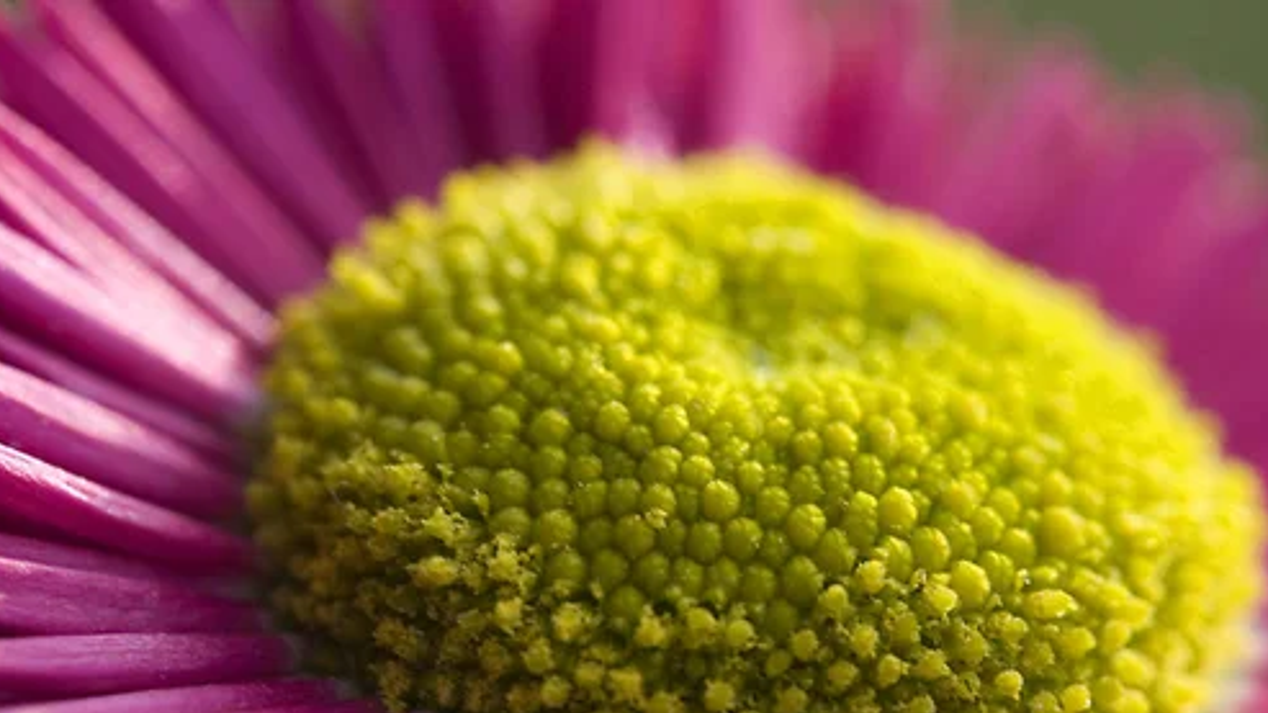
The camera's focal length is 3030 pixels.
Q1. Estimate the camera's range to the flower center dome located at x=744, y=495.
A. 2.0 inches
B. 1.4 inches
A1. B. 1.4 inches

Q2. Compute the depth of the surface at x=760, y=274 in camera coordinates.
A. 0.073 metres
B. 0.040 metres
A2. B. 0.040 metres

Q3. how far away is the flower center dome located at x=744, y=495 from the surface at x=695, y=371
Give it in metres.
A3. 0.002 metres

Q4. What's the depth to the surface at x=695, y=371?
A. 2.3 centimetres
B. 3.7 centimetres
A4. B. 3.7 centimetres

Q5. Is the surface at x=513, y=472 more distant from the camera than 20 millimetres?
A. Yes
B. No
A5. A. Yes

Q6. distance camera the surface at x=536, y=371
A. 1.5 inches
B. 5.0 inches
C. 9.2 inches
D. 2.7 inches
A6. A. 1.5 inches

